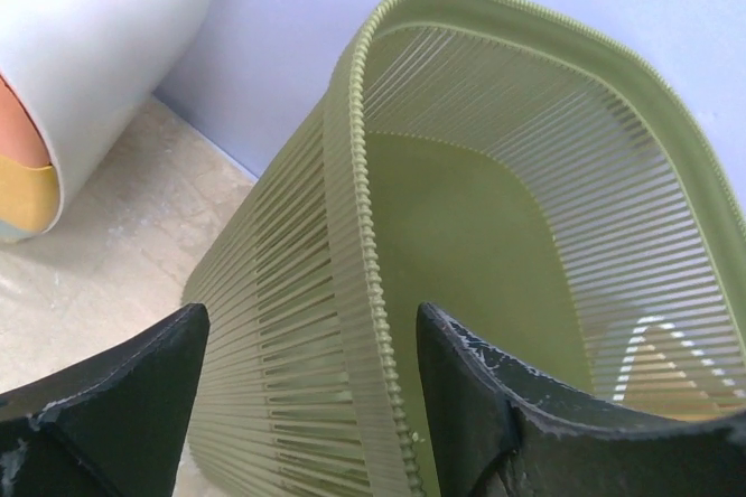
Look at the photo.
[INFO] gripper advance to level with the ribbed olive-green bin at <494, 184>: 149 mm
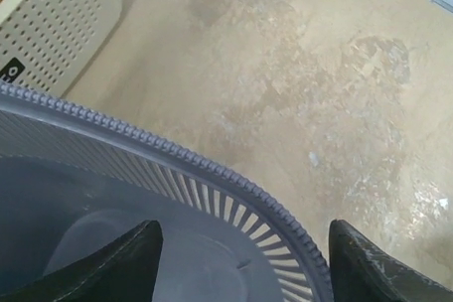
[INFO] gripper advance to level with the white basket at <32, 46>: 228 mm
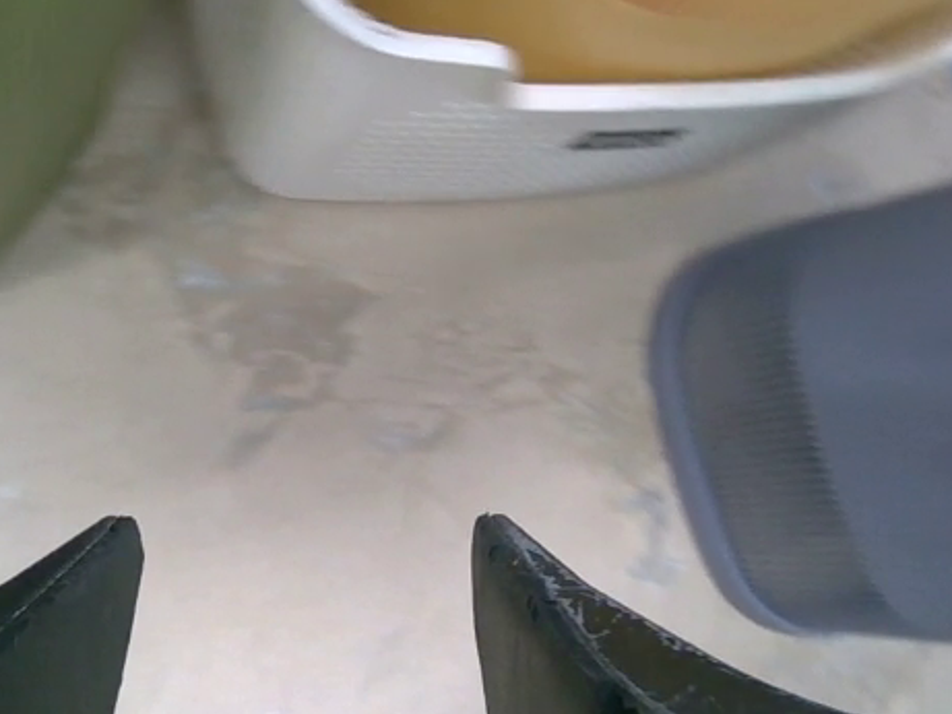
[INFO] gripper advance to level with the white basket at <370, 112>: 218 mm
